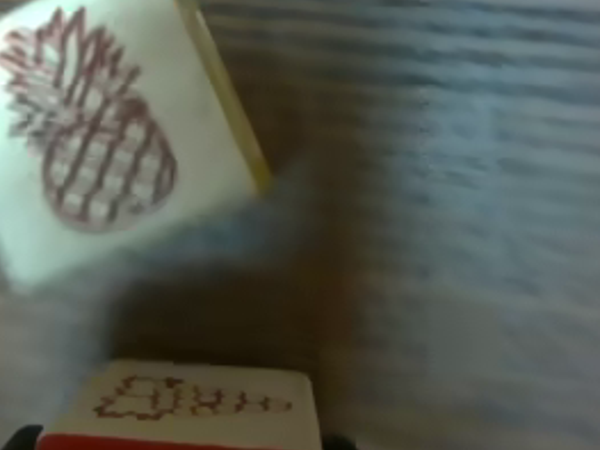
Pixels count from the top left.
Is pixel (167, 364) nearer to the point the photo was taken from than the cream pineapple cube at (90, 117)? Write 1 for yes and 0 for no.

0

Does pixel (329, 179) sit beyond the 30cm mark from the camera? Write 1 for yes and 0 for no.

0

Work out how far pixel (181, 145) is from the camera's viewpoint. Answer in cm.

8.0cm

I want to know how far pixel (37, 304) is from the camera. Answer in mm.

113mm

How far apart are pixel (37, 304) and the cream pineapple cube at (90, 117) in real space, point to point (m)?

0.045m

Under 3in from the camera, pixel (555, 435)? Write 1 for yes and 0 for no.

0

